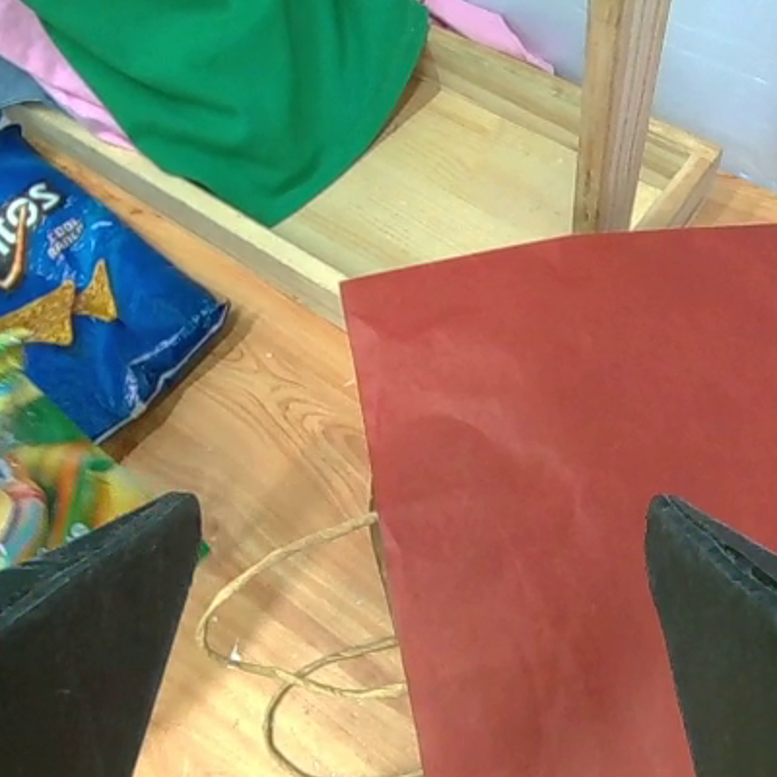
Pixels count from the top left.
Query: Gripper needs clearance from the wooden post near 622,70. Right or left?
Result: Left.
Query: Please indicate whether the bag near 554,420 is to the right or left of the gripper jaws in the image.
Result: Right.
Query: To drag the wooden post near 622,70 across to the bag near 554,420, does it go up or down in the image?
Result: Down.
